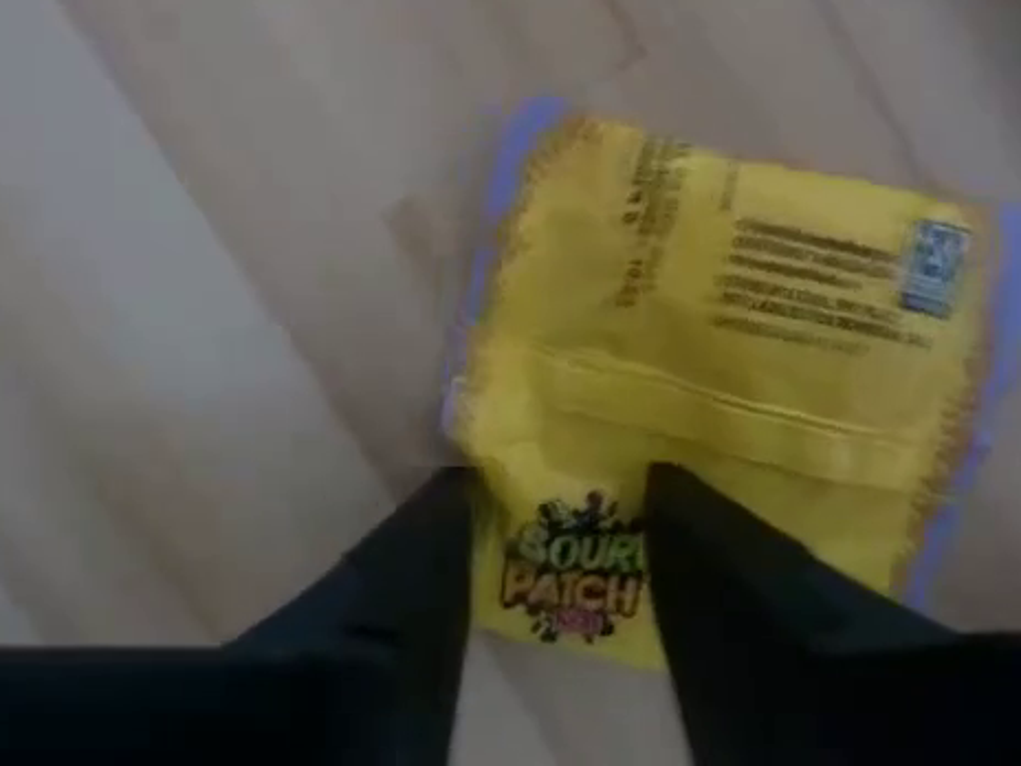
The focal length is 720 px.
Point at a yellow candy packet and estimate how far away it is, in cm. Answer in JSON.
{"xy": [729, 351], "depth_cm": 9.6}
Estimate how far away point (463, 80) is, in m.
0.101
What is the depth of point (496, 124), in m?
0.101
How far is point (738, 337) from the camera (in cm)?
9.6
